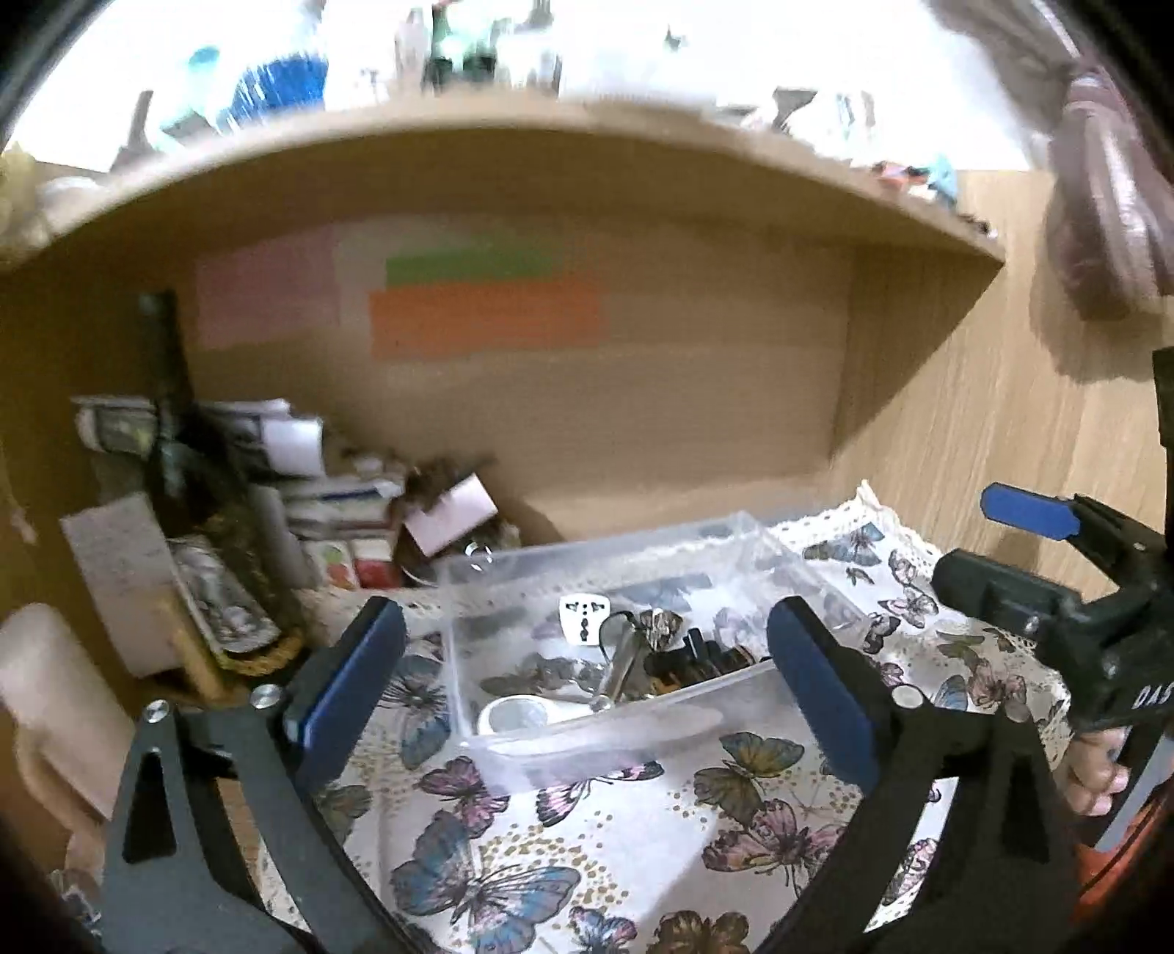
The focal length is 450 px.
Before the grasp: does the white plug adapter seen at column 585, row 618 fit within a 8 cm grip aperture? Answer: Yes
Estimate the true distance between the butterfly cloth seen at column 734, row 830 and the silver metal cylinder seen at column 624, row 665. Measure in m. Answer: 0.137 m
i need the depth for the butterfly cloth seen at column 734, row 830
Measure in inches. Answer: 7.3 in
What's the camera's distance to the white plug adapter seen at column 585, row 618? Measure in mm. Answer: 313 mm
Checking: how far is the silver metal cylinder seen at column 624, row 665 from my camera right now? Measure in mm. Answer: 287 mm
